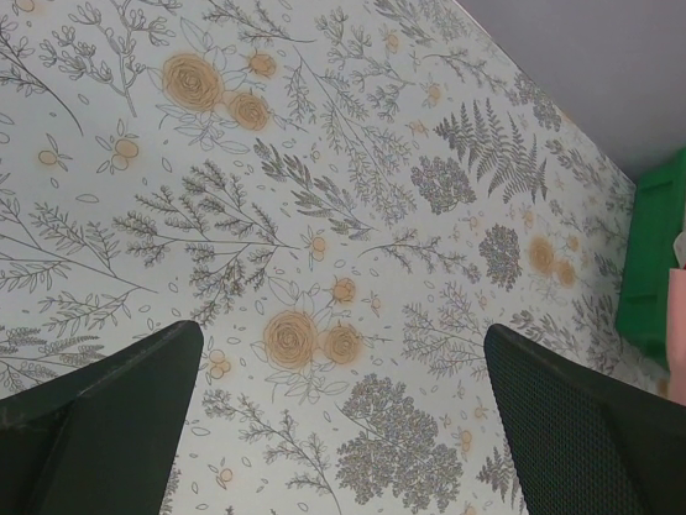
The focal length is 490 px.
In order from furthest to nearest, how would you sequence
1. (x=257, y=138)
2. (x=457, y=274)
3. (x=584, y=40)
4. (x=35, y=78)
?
(x=584, y=40) > (x=457, y=274) > (x=257, y=138) > (x=35, y=78)

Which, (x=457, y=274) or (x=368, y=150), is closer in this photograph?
(x=368, y=150)

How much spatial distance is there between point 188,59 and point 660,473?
336mm

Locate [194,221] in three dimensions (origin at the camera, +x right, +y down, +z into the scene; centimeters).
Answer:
(-9.3, -2.2, 30.5)

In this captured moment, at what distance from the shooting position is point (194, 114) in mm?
317

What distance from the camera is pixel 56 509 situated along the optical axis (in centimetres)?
7.8

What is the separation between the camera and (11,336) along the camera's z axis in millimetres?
244

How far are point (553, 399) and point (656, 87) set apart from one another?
0.545m

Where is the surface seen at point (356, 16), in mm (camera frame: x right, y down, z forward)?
(11, -199, 406)

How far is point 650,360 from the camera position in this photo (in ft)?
1.833

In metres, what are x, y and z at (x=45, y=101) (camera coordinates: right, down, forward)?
(-0.167, -0.087, 0.272)

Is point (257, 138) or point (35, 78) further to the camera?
point (257, 138)

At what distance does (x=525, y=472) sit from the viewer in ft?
0.373

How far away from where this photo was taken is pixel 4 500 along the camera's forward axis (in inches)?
2.63

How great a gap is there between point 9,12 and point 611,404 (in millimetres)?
339

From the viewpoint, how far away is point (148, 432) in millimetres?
113

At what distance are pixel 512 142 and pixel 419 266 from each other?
0.186 m

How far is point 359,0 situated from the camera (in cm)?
41.0

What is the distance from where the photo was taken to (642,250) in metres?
0.548

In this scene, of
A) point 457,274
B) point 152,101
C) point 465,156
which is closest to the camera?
point 152,101

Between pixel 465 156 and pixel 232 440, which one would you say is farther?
pixel 465 156

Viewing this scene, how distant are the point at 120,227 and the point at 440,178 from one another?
264 mm
